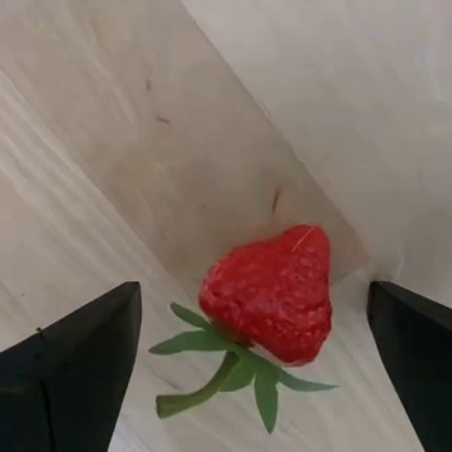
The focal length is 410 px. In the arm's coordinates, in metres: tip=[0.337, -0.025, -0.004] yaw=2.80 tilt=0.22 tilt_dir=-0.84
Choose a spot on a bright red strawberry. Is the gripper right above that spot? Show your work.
Bright red strawberry: pixel (265, 300)
Going straight down, the gripper lands at: (254, 296)
Gap right in the picture ≈ 0.004 m
Gap up in the picture ≈ 0.007 m
Picture right, in the arm's axes = (cos(yaw), sin(yaw)) = (cos(2.80), sin(2.80)) = (-0.942, 0.335)
Picture up, in the arm's axes = (-sin(yaw), cos(yaw)) = (-0.335, -0.942)
Move = gap right × picture right + gap up × picture up = 0.004 × (-0.942, 0.335) + 0.007 × (-0.335, -0.942) = (-0.006, -0.005) m
New position = tip + move = (0.337, -0.025) + (-0.006, -0.005) = (0.331, -0.030) m
Length of the move = √((-0.006)² + (-0.005)²) = 0.008 m
Lined up (within 0.02 m)? 0.008 < 0.02, so yes
